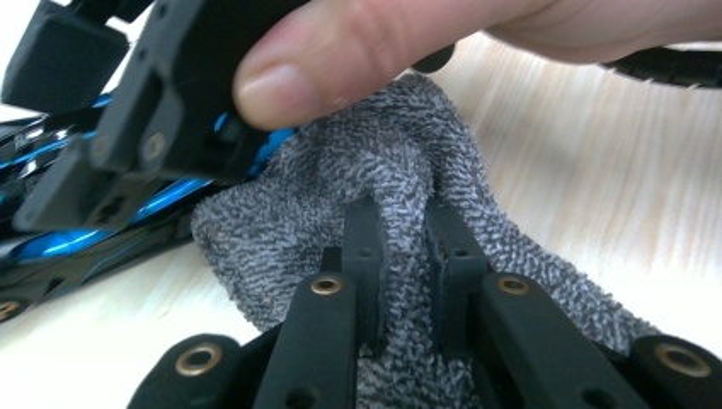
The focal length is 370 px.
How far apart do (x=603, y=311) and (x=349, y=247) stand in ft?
0.19

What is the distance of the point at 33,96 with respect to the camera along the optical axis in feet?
0.41

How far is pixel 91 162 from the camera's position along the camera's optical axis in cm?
9.4

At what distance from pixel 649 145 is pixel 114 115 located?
210 mm

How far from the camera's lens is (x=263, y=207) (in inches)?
3.69

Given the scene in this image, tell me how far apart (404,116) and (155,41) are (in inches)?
2.31

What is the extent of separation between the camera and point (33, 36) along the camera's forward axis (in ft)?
0.37

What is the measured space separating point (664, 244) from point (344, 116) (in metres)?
0.14

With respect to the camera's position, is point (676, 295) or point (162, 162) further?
point (676, 295)

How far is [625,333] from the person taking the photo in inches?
3.00

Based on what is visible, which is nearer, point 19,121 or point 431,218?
point 431,218

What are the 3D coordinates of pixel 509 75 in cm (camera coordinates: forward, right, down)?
(18.7, 7.6, -6.6)

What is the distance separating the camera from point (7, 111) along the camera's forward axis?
0.554 feet

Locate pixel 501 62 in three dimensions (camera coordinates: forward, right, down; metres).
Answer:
(0.191, 0.073, -0.074)

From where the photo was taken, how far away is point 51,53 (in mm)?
117

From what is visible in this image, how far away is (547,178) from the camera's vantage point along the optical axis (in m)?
0.16

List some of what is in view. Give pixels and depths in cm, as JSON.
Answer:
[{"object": "grey cloth", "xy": [424, 179], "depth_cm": 9.3}]
